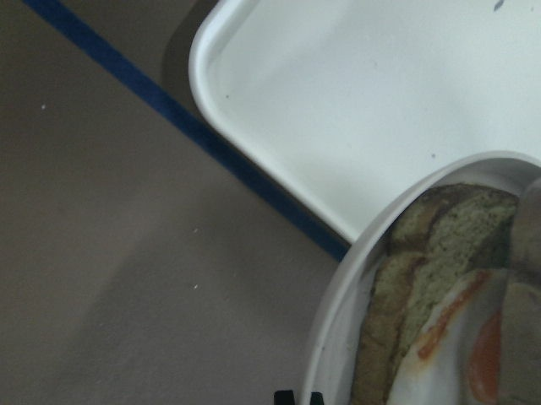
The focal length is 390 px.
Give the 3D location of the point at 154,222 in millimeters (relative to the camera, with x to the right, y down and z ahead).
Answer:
(-58, 9, 196)

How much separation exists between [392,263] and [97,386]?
6.26 inches

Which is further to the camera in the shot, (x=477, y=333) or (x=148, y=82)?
(x=148, y=82)

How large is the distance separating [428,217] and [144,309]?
0.14 meters

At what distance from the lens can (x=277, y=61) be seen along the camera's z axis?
0.20 m

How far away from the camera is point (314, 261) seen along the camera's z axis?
0.781 feet

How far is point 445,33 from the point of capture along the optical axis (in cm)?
24.4

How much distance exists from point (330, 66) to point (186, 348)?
6.85 inches

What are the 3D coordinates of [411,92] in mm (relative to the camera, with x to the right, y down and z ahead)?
(86, -69, 241)

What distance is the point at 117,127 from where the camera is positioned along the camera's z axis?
0.18 metres

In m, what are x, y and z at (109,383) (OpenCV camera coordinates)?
(-0.083, 0.092, 0.202)

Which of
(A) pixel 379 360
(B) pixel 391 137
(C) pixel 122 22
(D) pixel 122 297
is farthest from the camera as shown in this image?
(B) pixel 391 137

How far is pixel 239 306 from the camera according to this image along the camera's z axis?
0.733 feet

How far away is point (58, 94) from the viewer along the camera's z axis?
0.558 feet

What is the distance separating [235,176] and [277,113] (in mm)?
40

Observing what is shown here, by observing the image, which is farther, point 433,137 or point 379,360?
point 433,137

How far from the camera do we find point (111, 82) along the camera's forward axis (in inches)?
6.99

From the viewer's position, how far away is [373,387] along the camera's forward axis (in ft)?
0.51

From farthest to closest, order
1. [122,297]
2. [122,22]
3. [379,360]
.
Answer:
[122,297], [122,22], [379,360]

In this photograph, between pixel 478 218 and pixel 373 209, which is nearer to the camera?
pixel 478 218

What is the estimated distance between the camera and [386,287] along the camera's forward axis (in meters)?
0.16

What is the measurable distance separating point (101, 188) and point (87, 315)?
63mm

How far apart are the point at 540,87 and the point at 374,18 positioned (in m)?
0.15
